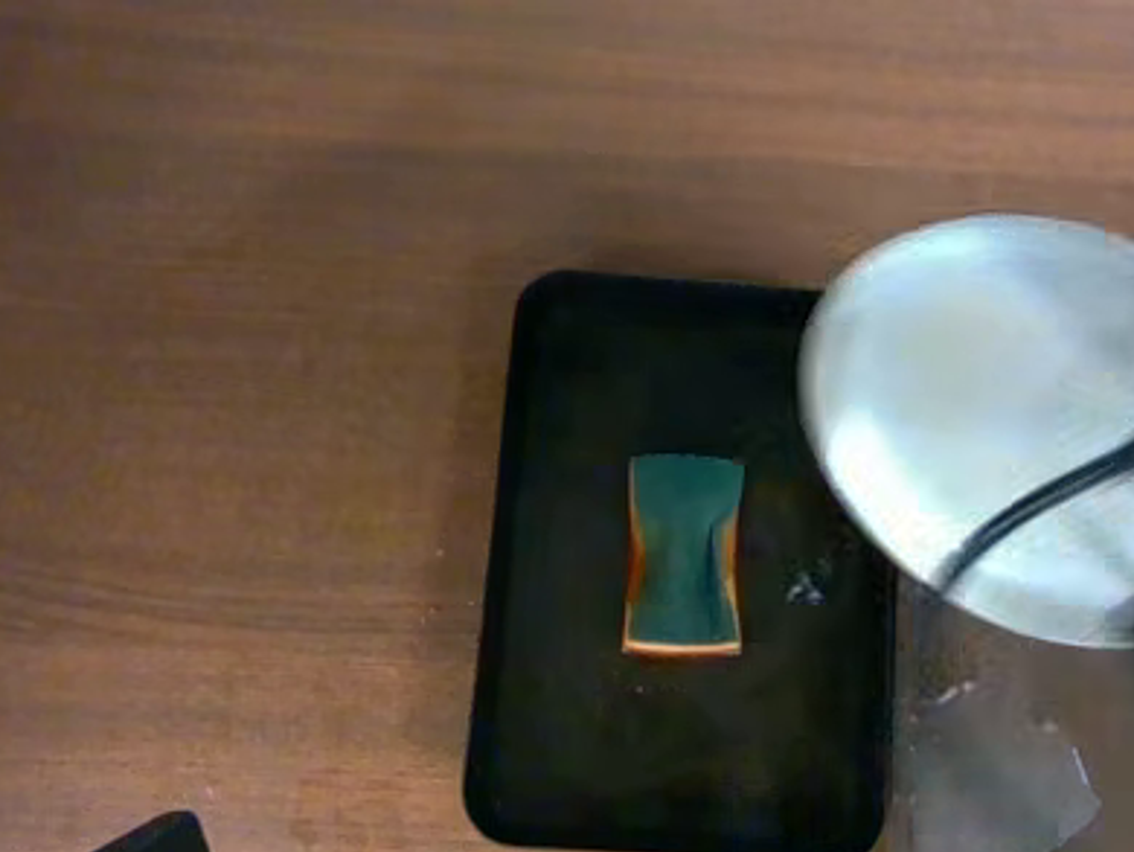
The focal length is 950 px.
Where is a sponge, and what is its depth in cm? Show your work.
Position in the image: (681, 484)
Endpoints: (681, 656), (685, 455)
Span in pixels = √((685 − 681)² + (656 − 455)²) = 201 px
True span ≈ 9.7 cm
Distance from the camera = focal length × true span / span in pixels = 950 × 9.7 / 201 = 45.8 cm
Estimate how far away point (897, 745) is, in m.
0.457
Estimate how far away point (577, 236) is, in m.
0.512
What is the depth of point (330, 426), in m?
0.483
